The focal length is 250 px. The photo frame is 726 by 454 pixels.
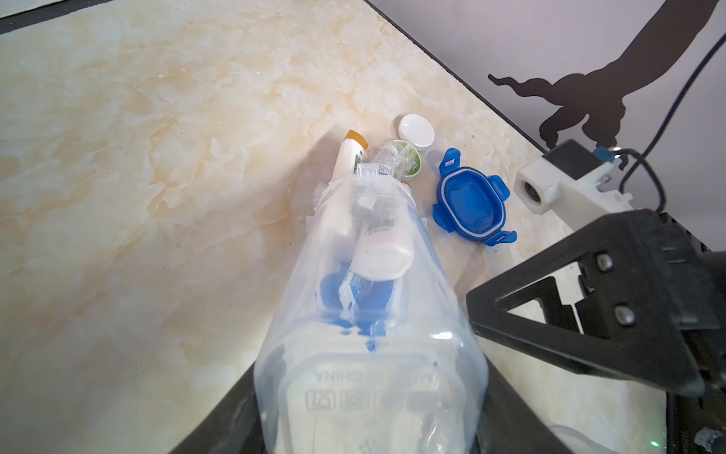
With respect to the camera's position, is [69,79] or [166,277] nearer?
[166,277]

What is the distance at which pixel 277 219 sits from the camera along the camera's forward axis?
226 mm

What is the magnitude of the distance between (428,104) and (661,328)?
12.26 inches

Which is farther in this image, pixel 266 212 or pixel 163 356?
pixel 266 212

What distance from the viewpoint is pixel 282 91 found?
0.917 feet

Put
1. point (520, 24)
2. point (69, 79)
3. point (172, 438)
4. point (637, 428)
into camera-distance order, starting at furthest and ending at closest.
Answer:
point (520, 24) > point (637, 428) > point (69, 79) > point (172, 438)

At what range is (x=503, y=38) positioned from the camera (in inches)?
15.92

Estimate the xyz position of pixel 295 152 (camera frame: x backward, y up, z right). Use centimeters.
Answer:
(-25.6, 6.1, -7.2)

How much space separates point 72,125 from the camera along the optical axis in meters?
0.20

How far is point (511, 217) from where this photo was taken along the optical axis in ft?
1.05

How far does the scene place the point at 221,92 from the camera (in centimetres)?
25.4

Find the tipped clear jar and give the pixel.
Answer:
(369, 307)

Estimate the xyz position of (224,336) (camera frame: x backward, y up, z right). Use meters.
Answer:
(-0.183, -0.080, -0.103)

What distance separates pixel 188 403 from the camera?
0.16m

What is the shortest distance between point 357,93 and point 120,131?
0.23 meters

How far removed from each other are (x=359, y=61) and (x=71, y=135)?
295 mm

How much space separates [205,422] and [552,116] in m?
0.56

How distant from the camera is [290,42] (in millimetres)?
311
